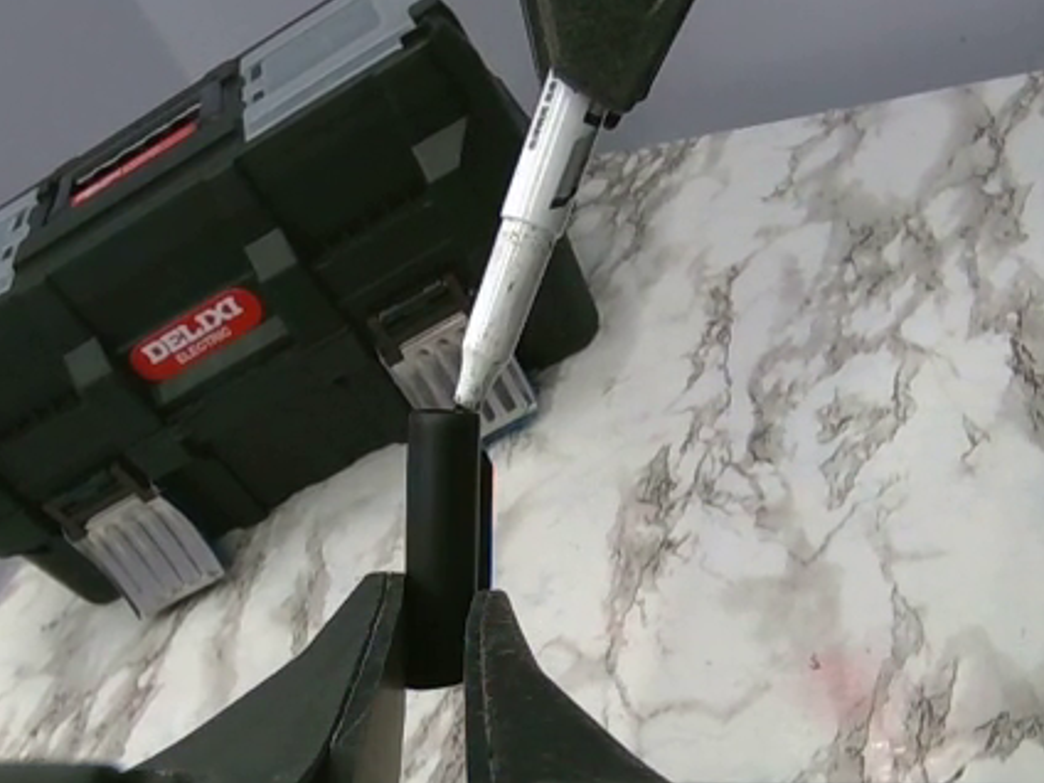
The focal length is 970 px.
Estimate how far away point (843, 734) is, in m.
0.37
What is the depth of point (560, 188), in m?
0.14
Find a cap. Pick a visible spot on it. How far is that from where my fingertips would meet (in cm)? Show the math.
Where the fingertips would meet: pixel (428, 616), depth ≈ 14.9 cm
Cap: pixel (441, 538), depth ≈ 14.3 cm
Ahead = object depth − fingertip depth = 14.3 − 14.9 = -0.6 cm
Right of the fingertips ≈ 0.2 cm
Down from the fingertips ≈ -1.2 cm
Distance = √(ahead² + right² + down²) = √((-0.6)² + 0.2² + (-1.2)²) = 1.4 cm
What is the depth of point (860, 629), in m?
0.40
